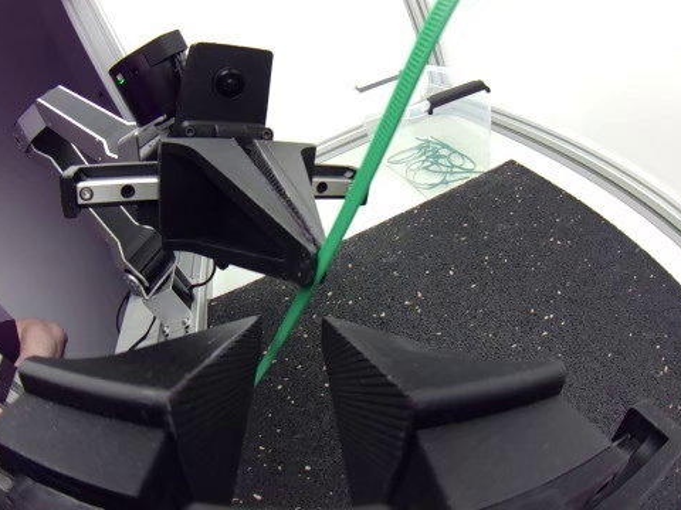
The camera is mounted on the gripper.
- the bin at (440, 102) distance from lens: 391 mm
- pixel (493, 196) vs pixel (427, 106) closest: pixel (427, 106)
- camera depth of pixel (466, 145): 520 mm
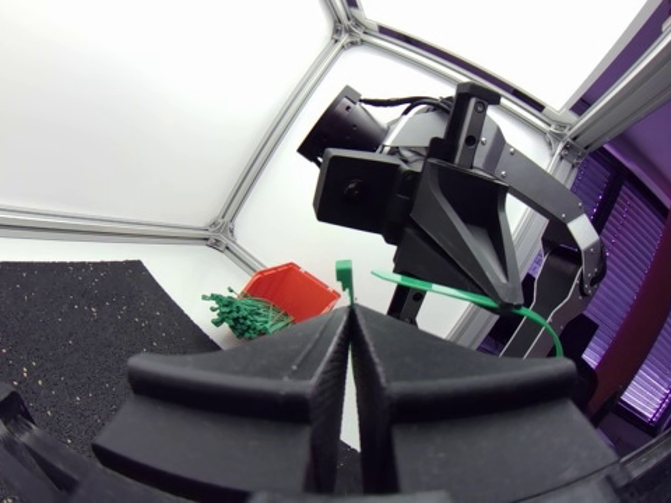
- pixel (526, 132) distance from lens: 688 mm
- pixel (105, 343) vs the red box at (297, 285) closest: pixel (105, 343)
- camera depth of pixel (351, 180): 185 mm
